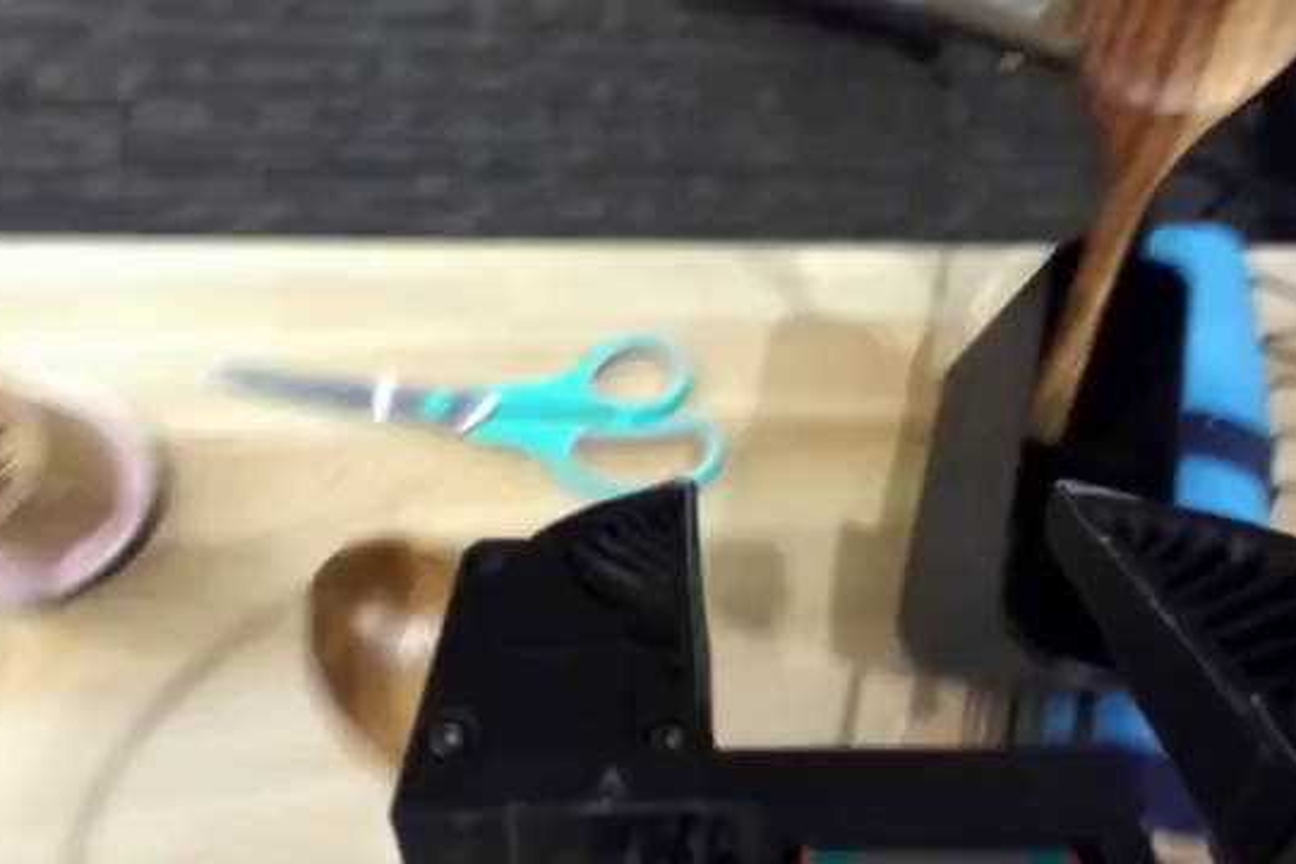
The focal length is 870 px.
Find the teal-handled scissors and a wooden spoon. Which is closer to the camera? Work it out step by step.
Teal-handled scissors: at (541, 418), depth ≈ 37.1 cm
Wooden spoon: at (382, 589), depth ≈ 32.8 cm
Comparison: 32.8 < 37.1
Closer to the camera: wooden spoon
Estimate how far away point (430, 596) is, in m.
0.33
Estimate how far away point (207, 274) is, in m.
0.37
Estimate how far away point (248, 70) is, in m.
1.39
